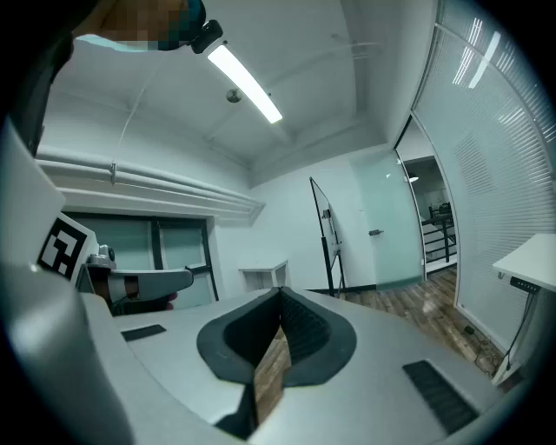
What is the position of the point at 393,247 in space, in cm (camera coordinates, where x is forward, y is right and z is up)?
(173.3, 187.0, -40.0)

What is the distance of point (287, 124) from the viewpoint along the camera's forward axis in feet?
7.86

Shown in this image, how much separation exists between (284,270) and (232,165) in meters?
2.60

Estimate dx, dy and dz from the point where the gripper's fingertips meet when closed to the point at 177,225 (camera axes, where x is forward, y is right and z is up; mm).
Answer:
(1707, -1648, 10)

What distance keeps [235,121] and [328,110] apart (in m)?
1.88

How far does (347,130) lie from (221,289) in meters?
3.95

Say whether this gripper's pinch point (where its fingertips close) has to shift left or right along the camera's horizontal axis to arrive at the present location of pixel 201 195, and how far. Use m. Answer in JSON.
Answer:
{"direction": "left", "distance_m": 1.169}

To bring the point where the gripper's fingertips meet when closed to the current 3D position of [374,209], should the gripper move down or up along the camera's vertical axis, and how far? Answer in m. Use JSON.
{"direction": "up", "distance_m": 0.284}

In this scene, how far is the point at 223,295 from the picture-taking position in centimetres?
204.8

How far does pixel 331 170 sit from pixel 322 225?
1.62 meters

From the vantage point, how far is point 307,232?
2465mm

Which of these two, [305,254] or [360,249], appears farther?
[305,254]

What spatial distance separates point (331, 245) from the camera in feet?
4.44

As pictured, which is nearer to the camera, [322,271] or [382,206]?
[382,206]

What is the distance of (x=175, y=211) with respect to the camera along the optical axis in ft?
5.33

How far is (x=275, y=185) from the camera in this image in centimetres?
283.5

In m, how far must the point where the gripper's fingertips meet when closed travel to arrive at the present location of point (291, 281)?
2.76

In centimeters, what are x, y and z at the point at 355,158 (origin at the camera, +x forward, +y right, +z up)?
(204.9, 137.7, 116.7)

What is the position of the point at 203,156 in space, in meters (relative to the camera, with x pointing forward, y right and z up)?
(2.100, -1.421, 1.234)

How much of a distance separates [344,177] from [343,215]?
2.231ft

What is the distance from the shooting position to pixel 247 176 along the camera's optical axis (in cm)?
317.5

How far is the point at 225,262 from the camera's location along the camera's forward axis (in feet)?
7.21

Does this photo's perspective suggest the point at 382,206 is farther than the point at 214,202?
No

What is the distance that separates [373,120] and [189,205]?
12.481 ft

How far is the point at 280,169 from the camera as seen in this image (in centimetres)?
287.6
